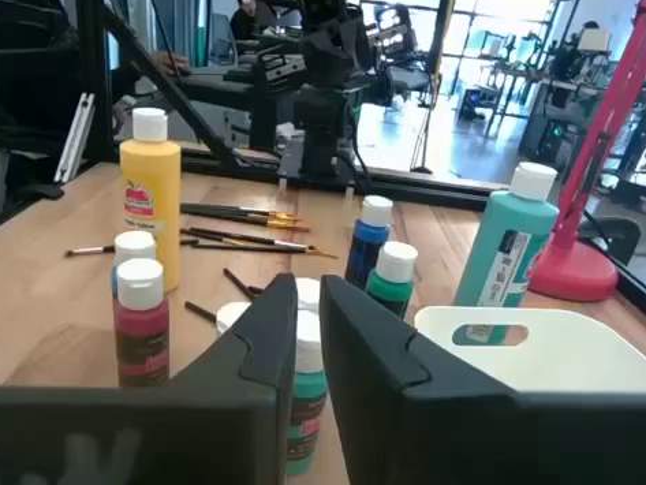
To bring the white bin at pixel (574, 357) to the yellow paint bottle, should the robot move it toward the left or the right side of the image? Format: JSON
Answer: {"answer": "left"}
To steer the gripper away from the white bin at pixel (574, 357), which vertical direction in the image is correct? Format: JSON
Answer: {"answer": "up"}
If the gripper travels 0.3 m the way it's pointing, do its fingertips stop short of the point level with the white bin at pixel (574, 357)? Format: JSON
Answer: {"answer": false}
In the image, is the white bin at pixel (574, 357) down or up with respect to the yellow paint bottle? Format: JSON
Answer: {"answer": "down"}
